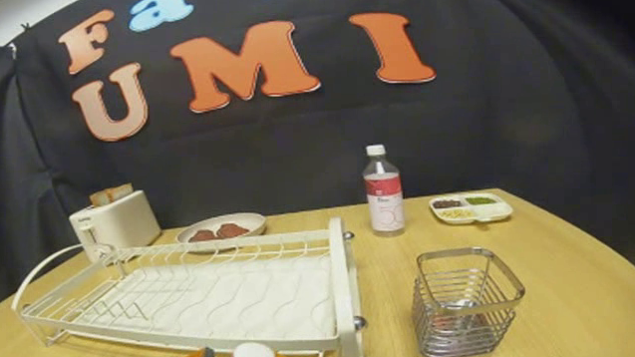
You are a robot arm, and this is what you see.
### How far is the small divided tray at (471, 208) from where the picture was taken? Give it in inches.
Somewhere near 23.9 in.

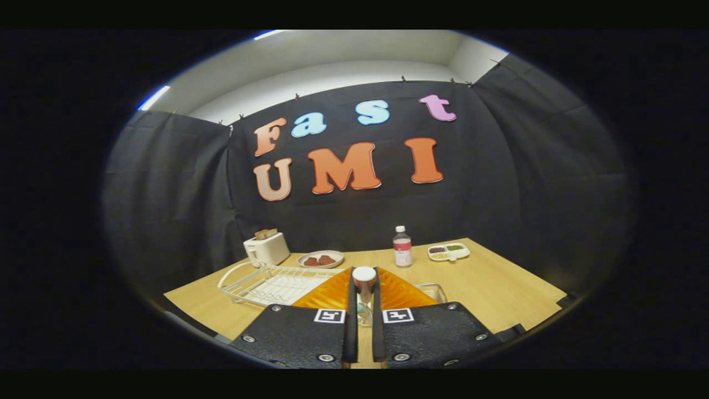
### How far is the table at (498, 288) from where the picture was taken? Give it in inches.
Somewhere near 13.3 in.

